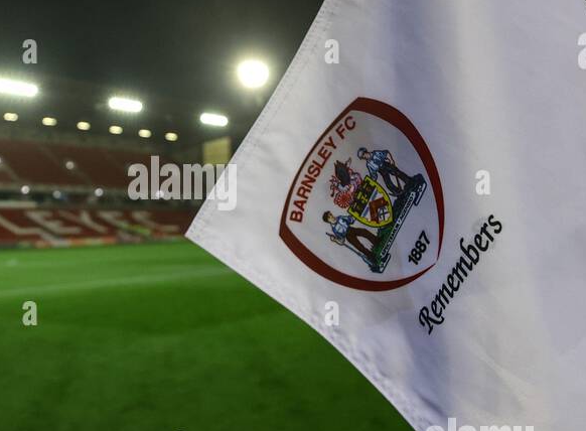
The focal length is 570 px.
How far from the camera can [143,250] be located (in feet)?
82.7

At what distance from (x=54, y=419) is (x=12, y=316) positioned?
173 inches

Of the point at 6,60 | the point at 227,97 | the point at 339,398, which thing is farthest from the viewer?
the point at 227,97

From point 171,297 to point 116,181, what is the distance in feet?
124

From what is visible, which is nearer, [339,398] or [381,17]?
[381,17]

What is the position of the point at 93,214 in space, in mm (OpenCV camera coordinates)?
(-14403, -50, 39300)

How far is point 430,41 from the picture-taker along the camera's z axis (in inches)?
37.1

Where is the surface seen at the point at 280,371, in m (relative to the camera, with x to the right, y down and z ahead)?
(-0.13, 1.31, 4.86)

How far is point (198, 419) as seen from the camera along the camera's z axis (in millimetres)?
3606

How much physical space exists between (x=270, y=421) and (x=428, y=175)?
9.97ft

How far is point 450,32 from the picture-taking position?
933 mm

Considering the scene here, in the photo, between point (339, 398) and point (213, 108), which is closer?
point (339, 398)

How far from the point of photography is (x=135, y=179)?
45.6 meters

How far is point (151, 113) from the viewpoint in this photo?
37.5m

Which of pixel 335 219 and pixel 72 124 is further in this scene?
pixel 72 124

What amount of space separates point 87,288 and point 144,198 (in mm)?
38053

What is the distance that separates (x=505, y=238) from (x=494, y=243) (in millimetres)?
16

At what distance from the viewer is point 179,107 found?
36.1m

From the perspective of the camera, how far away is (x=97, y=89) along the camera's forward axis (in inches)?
1238

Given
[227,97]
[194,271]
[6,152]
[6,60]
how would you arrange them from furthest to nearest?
[6,152] → [227,97] → [6,60] → [194,271]

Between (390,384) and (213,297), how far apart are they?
8499 mm

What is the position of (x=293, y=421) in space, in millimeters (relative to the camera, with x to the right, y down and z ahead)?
(-16, 1304, 3657)

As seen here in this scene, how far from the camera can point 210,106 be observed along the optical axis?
36317 millimetres
